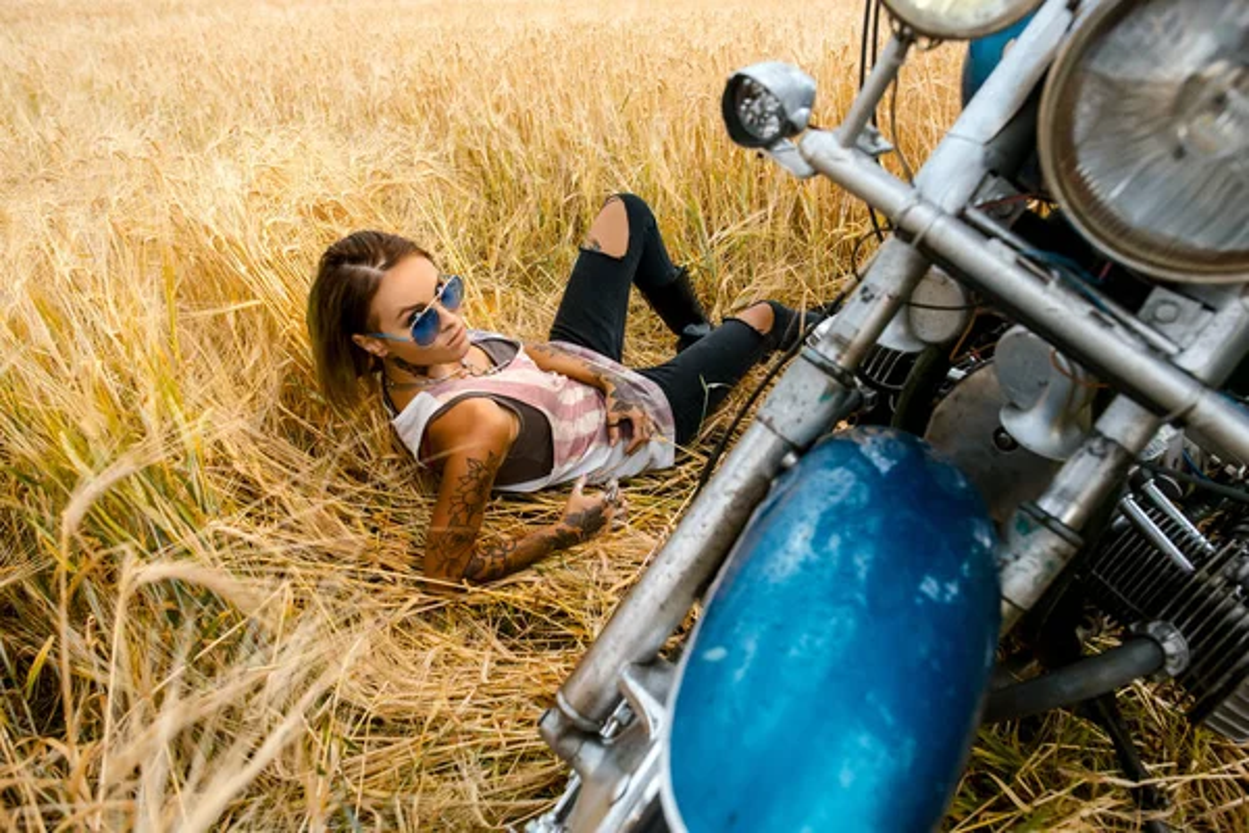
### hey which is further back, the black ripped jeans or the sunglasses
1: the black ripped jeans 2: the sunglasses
1

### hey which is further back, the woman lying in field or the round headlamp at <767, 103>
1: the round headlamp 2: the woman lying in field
2

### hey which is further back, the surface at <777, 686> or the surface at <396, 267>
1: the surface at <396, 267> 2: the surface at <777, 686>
1

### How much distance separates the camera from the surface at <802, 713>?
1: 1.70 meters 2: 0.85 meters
2

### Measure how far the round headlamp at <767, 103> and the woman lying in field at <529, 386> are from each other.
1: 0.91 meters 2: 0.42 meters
1

